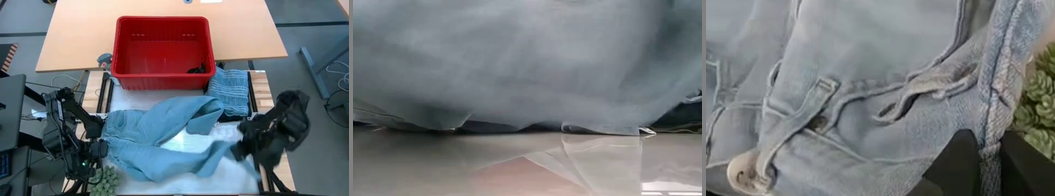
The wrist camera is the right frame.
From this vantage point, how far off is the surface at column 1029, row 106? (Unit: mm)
240 mm.

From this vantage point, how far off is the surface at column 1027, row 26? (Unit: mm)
101 mm.

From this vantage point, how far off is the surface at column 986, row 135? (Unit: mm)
96 mm.

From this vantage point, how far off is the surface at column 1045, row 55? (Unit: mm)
251 mm.

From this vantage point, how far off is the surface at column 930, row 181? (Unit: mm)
74 mm.

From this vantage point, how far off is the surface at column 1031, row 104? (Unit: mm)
239 mm.

